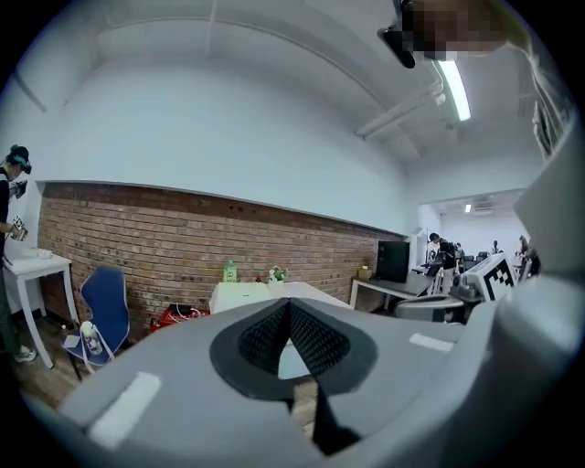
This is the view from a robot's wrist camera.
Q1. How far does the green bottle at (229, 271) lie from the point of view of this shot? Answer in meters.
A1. 0.939 m.

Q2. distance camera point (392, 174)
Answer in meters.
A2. 2.187 m.

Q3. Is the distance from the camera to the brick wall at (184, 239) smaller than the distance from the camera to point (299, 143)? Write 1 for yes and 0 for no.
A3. 1

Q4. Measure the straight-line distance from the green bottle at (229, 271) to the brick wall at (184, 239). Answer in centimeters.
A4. 42.7 cm.

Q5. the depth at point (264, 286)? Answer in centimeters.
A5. 93.0 cm.

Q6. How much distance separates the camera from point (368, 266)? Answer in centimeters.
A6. 184.4 cm.

